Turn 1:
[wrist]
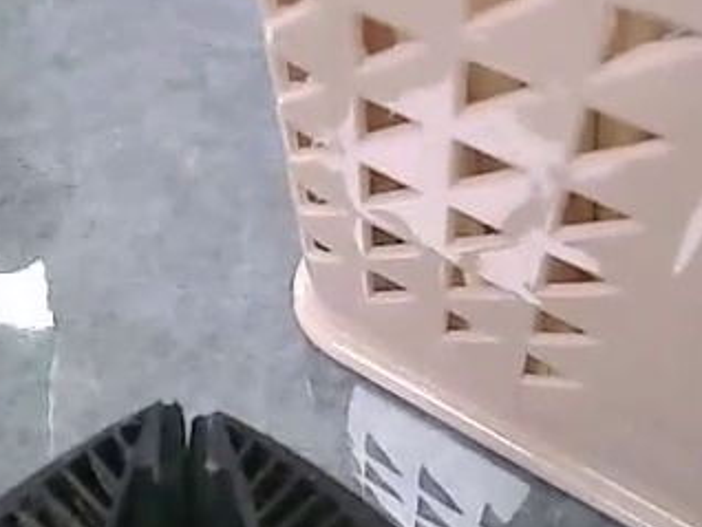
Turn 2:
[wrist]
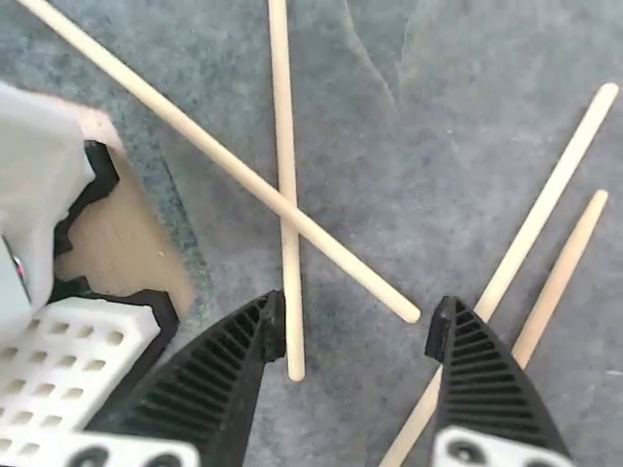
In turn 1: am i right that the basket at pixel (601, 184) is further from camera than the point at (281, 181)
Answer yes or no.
no

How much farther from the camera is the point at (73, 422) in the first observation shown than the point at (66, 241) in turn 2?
2.2 inches

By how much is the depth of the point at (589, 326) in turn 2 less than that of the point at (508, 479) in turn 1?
1.9 inches

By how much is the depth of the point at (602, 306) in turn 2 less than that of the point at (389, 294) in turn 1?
1.4 inches

